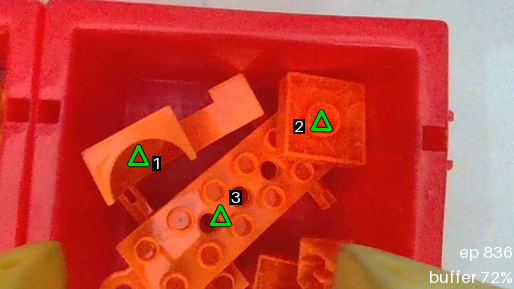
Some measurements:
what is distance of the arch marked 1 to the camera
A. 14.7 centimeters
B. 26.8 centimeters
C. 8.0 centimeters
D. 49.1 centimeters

A

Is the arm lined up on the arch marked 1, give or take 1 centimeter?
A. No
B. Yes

A

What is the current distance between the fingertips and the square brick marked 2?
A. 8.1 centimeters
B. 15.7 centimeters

A

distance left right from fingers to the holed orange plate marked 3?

0.7 centimeters right

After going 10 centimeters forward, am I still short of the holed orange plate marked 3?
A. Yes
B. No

B

